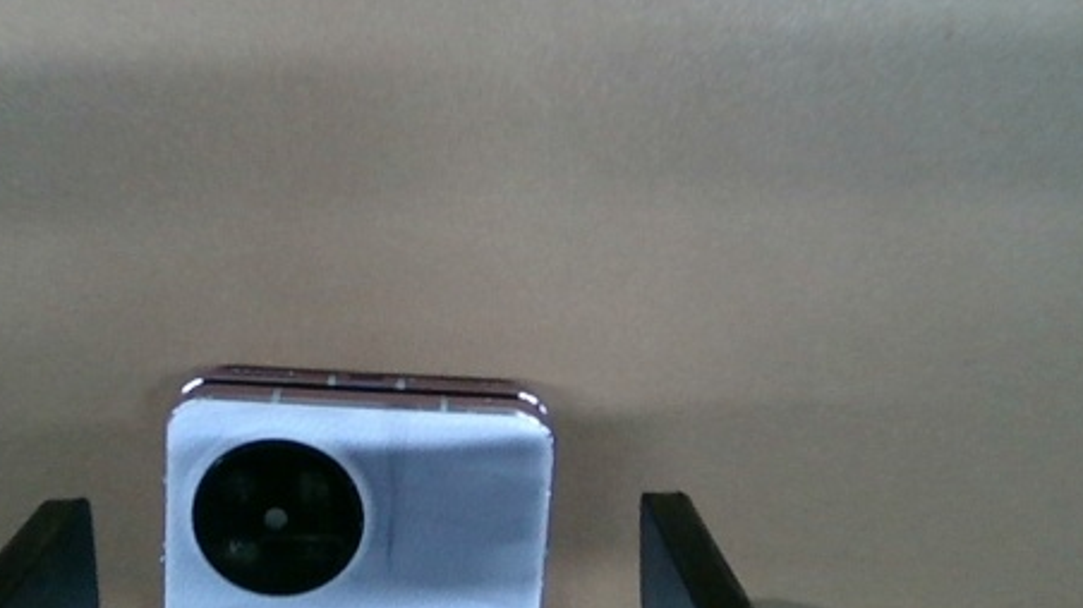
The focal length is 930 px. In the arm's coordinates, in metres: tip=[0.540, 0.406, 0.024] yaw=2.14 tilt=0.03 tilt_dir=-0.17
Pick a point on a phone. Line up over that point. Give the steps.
Phone: at (358, 527)
Spot straight below the gripper: (372, 486)
Error right in the image ≈ -0.003 m
Error up in the image ≈ -0.008 m
Image right, in the arm's axes = (cos(yaw), sin(yaw)) = (cos(2.14), sin(2.14)) = (-0.539, 0.842)
Image up, in the arm's axes = (-sin(yaw), cos(yaw)) = (-0.842, -0.539)
Move = error right * image right + error up * image up = -0.003 * (-0.539, 0.842) + (-0.008) * (-0.842, -0.539) = (0.008, 0.002) m
Target = tip + move = (0.540, 0.406) + (0.008, 0.002) = (0.548, 0.408) m
Length of the move = sqrt(0.008^2 + 0.002^2) = 0.008 m
Lined up to begin with (within 0.02 m)? 0.008 < 0.02, so yes
